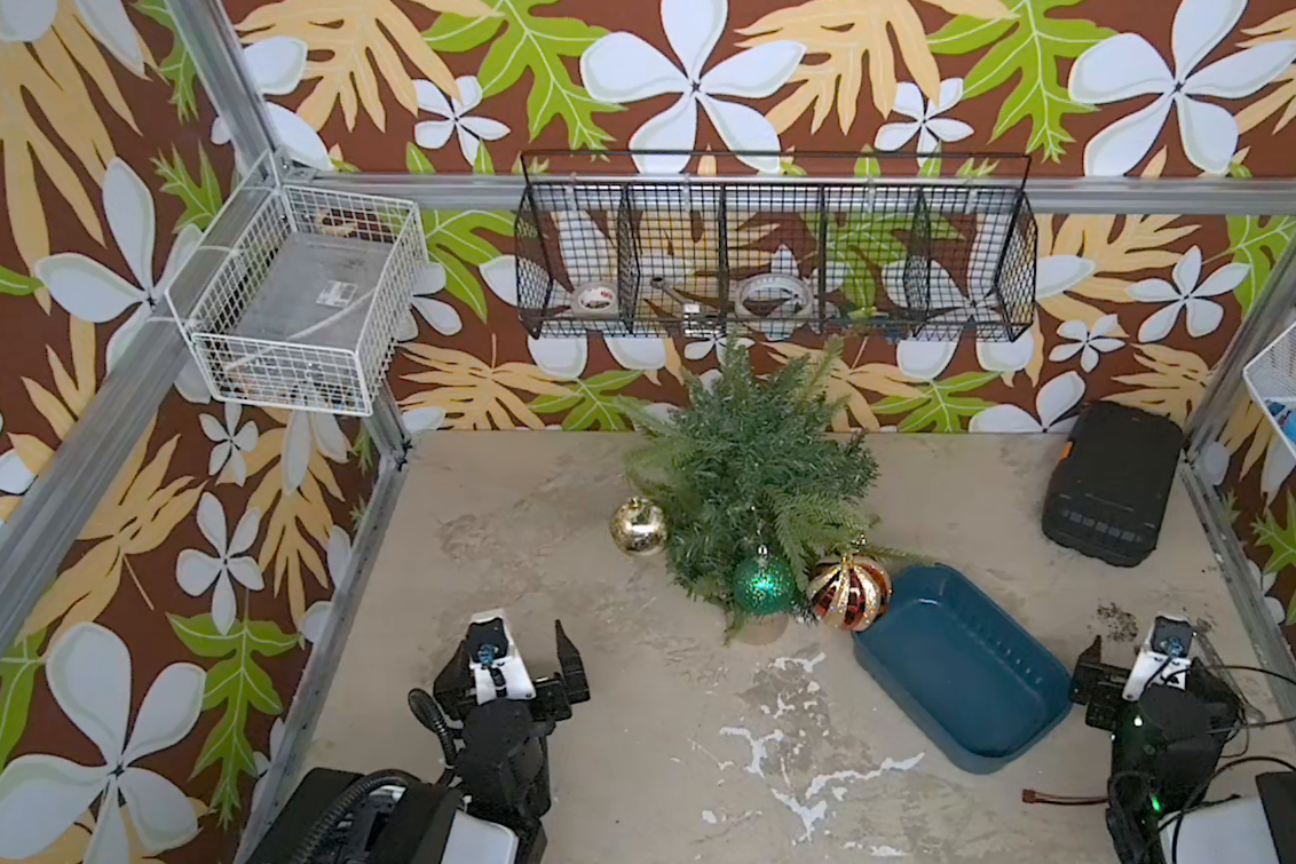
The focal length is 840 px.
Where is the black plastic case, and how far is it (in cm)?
(1112, 475), 115.0 cm
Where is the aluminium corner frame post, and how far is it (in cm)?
(125, 382), 70.7 cm
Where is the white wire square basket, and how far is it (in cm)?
(305, 296), 87.5 cm
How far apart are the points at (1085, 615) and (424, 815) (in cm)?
82.4
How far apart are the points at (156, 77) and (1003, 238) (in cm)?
87.3
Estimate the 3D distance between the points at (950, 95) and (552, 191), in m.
0.44
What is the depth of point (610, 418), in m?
1.25
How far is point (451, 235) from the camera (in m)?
1.02
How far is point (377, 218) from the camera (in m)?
0.95
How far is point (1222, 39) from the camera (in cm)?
84.5
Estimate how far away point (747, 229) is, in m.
0.97
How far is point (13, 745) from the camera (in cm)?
61.6
